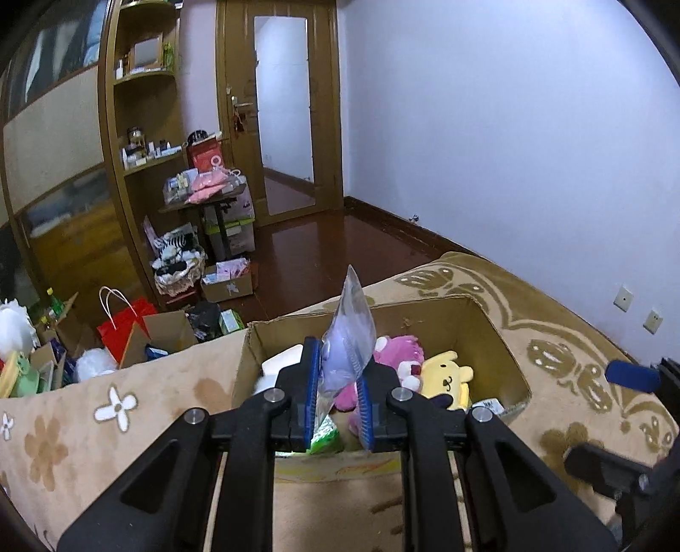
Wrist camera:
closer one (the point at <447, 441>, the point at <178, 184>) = The point at <447, 441>
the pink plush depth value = 25 centimeters
